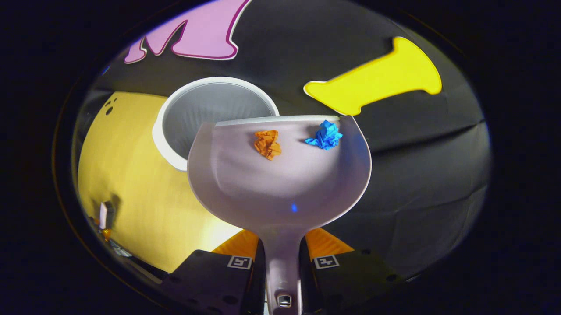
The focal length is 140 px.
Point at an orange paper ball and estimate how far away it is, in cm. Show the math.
Position in the image: (267, 143)
Edge pixels: (255, 147), (278, 143)
Span in the image = sqrt((278 - 255)^2 + (147 - 143)^2) = 23 px
Real span ≈ 2.9 cm
Depth = focal length * real span / span in the image = 140 * 2.9 / 23 = 17.7 cm
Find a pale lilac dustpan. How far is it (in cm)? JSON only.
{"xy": [280, 183], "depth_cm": 16.2}
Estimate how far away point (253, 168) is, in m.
0.17
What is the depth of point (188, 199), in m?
0.34
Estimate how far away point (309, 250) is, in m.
0.08
